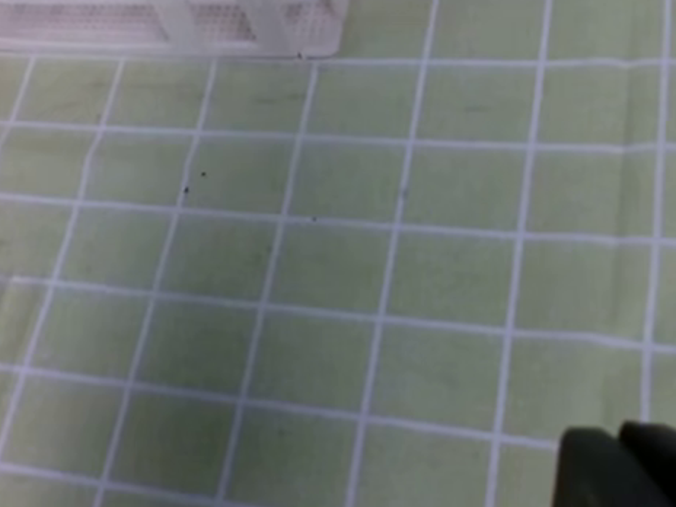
**Question:** How far into the scene is point (612, 366), counting from the camera? (Unit: centimetres) Digits only.
**Answer:** 31.4

**Question:** How far into the scene is point (45, 226), counting from the camera? (Unit: centimetres) Digits only.
**Answer:** 38.2

**Question:** How far into the scene is point (217, 321), counting from the camera? (Unit: centimetres) Digits only.
**Answer:** 34.8

